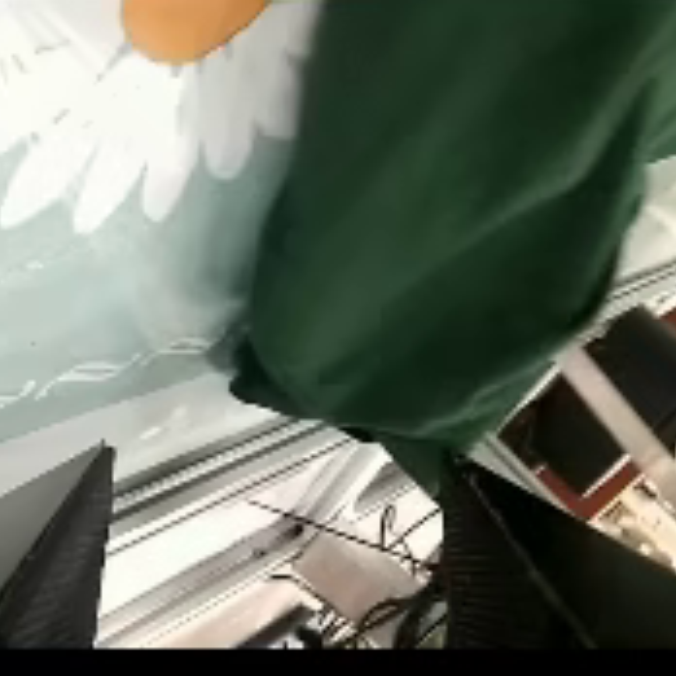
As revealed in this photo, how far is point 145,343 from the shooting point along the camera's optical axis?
257 mm

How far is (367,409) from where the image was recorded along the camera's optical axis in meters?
0.312

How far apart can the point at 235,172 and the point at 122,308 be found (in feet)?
0.149

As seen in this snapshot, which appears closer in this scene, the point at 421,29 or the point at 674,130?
the point at 421,29

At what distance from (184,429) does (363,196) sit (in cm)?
11.9

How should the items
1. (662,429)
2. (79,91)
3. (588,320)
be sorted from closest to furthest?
(79,91) → (588,320) → (662,429)

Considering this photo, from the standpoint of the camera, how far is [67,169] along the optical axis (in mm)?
185

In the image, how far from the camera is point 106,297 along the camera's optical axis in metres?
0.227

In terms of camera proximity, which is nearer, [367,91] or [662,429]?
[367,91]

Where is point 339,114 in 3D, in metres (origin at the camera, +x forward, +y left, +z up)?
(0.230, 0.000, 0.055)

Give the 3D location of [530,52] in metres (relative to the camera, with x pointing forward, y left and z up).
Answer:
(0.228, -0.046, 0.069)

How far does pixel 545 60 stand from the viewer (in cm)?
22.9

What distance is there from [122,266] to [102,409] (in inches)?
2.46

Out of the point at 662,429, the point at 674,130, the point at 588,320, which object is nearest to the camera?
the point at 588,320

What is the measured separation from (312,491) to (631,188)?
28.4 cm

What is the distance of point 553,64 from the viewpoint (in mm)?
231

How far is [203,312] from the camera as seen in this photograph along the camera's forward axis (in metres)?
0.267

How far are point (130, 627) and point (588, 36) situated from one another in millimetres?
354

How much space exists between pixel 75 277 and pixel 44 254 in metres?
0.015

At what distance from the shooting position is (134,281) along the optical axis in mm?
230

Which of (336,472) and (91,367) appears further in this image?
(336,472)

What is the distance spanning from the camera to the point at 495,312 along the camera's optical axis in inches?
11.50

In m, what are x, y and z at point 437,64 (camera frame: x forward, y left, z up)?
(0.223, -0.023, 0.065)
